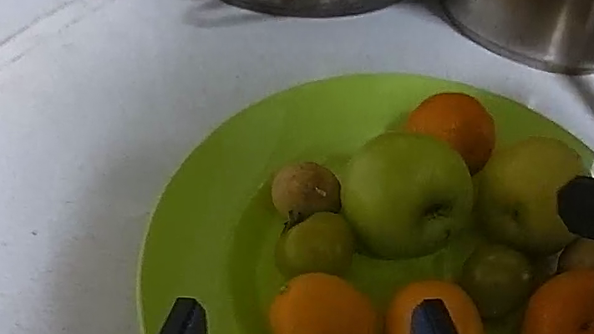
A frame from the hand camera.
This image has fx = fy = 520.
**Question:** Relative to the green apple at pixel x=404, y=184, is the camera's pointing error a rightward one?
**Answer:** no

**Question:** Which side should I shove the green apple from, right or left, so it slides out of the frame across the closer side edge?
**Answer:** left

